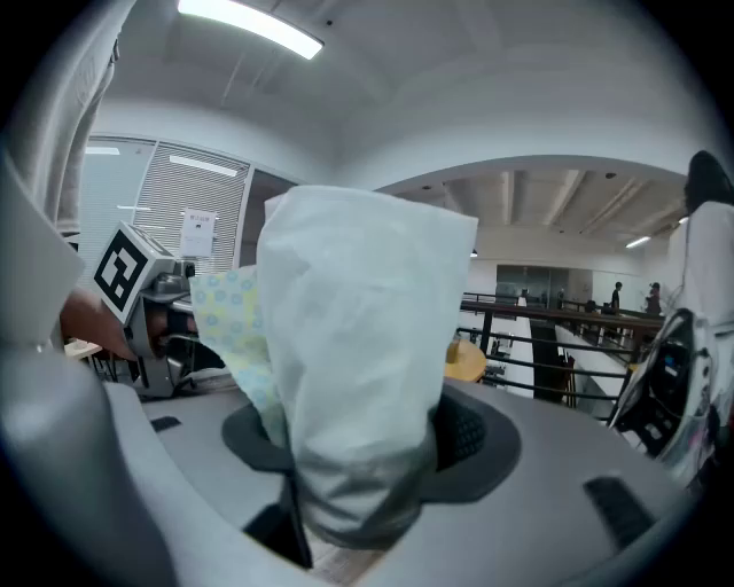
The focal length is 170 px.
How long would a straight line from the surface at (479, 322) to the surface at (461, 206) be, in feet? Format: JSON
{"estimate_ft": 11.1}
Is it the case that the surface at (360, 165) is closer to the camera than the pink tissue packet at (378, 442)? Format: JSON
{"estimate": null}
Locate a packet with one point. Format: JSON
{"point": [356, 367]}
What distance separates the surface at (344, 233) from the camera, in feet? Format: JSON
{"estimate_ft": 0.2}
